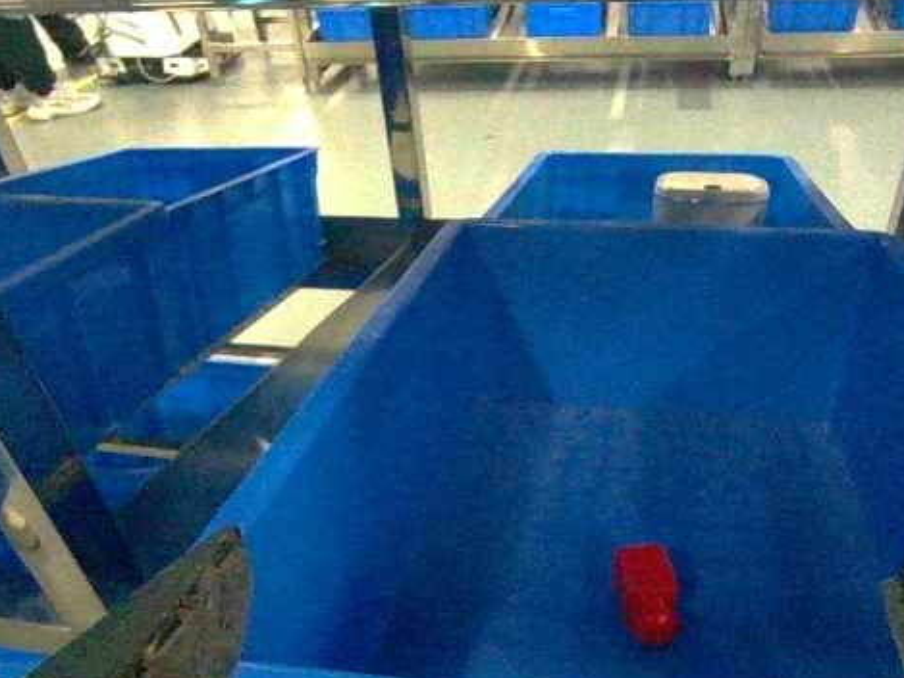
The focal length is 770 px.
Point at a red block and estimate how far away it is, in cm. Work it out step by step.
Pixel: (648, 588)
Edges: (634, 546), (664, 643)
Apparent size = sqrt((664 - 634)^2 + (643 - 546)^2) = 102 px
Real size ≈ 6.0 cm
Depth = focal length * real size / apparent size = 770 * 6.0 / 102 = 45.3 cm
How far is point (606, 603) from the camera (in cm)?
49.2
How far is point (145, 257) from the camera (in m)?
0.714
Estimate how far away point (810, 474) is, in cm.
60.6
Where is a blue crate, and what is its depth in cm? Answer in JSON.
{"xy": [561, 187], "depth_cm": 103.3}
